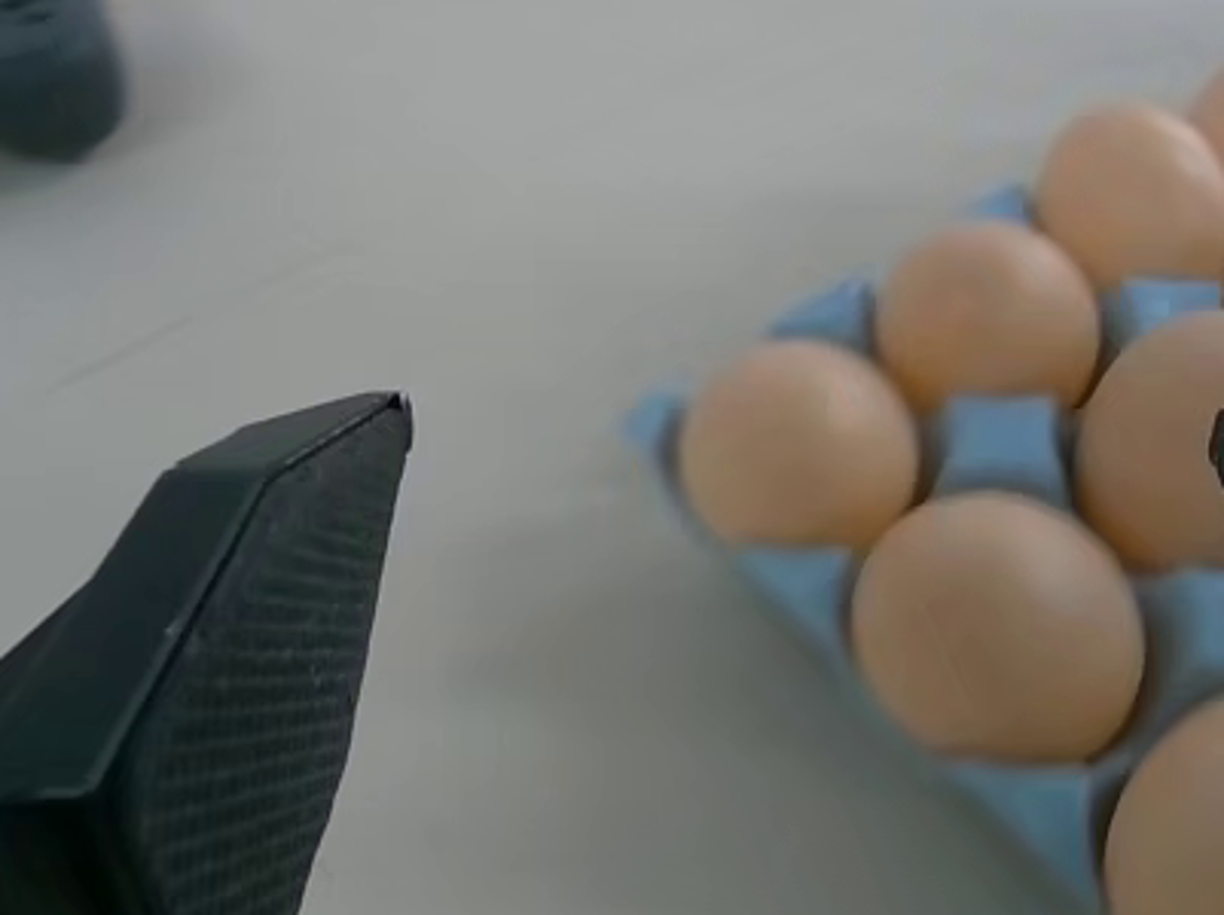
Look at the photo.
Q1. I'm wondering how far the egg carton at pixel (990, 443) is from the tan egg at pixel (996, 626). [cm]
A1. 3.9 cm

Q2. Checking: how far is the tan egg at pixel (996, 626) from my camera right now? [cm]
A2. 16.2 cm

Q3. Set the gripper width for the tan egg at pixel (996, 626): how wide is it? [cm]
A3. 4.1 cm

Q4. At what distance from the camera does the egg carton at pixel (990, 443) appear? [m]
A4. 0.193 m

